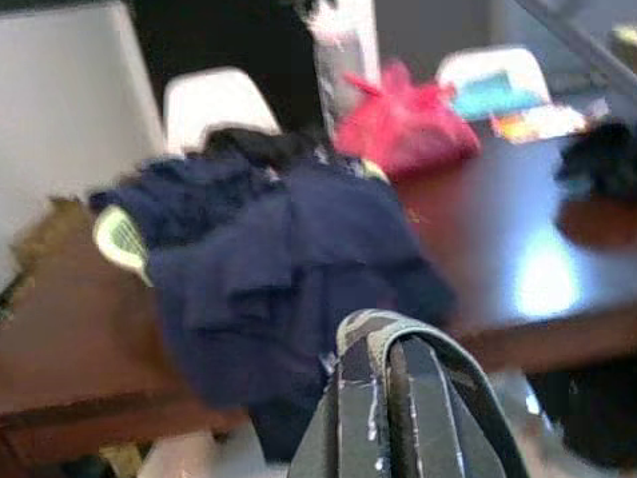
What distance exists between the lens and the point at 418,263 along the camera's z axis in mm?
455

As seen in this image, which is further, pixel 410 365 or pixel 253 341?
pixel 253 341

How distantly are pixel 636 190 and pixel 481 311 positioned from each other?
0.282m

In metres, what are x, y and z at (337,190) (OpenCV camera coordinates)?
(0.016, -0.042, 0.468)

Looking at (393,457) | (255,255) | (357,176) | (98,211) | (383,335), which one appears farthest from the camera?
(98,211)

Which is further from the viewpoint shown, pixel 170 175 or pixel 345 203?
pixel 170 175

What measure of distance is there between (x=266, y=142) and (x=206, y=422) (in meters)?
0.316

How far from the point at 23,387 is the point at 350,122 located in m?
0.573

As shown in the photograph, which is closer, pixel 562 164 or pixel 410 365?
pixel 410 365

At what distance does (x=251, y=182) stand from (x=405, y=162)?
0.292 meters

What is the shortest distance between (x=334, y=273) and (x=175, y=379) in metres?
0.171

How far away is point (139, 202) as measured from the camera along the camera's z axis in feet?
2.002

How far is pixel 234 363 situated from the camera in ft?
1.401

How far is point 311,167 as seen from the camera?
1.694 feet

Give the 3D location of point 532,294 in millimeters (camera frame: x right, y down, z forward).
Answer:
(200, 52, 495)

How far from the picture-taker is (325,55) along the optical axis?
0.865 meters

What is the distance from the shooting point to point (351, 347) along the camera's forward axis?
8.9 centimetres

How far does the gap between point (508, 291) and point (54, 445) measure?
17.52 inches

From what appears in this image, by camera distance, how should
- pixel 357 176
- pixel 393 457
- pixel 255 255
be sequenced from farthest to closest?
pixel 357 176 → pixel 255 255 → pixel 393 457

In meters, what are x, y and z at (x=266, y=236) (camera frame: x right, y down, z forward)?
(-0.040, -0.001, 0.421)

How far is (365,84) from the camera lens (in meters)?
0.835

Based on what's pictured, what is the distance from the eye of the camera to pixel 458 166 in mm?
821

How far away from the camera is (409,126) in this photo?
789 millimetres
